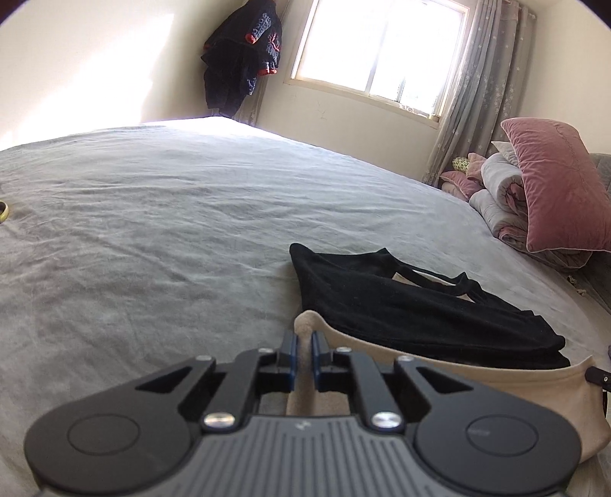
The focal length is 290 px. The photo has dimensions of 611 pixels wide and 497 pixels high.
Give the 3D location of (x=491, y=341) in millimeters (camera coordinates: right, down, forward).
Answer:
(213, 80, 266)

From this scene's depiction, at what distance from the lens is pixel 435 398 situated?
2.59 inches

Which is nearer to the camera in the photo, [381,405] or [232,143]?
[381,405]

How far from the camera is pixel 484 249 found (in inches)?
24.72

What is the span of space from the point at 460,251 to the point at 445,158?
186.8cm

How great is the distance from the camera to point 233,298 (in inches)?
9.65

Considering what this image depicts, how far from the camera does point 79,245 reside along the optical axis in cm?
23.5

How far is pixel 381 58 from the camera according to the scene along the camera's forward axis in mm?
1989

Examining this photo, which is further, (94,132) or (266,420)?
(94,132)

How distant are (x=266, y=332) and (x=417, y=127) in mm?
2498

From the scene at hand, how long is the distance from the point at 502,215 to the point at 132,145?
125.1cm

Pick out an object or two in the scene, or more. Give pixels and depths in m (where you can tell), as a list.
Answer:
- bed [153,229]: 0.301 m
- black garment [420,310]: 0.277 m
- window [382,50]

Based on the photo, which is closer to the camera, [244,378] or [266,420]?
[266,420]

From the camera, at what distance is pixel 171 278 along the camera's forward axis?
9.52 inches

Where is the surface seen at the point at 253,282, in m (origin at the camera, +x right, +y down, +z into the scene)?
(-0.048, 0.012, 0.273)

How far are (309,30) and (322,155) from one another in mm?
1850

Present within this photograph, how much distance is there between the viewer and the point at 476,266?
1.669 feet

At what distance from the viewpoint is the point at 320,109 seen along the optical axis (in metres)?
2.233
